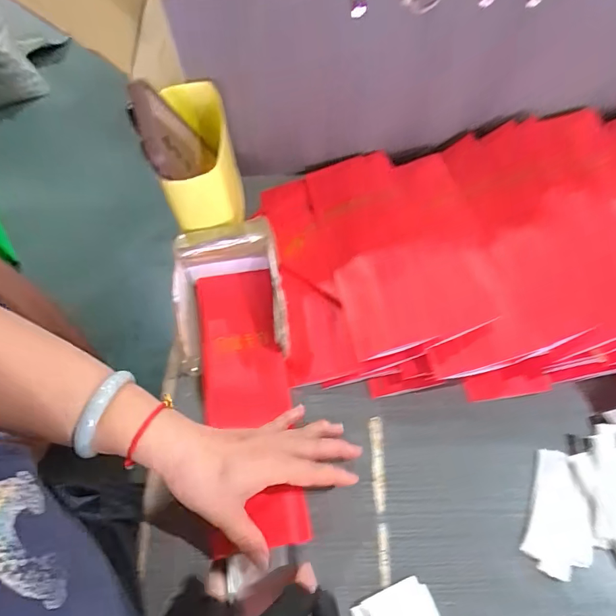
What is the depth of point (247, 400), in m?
0.395
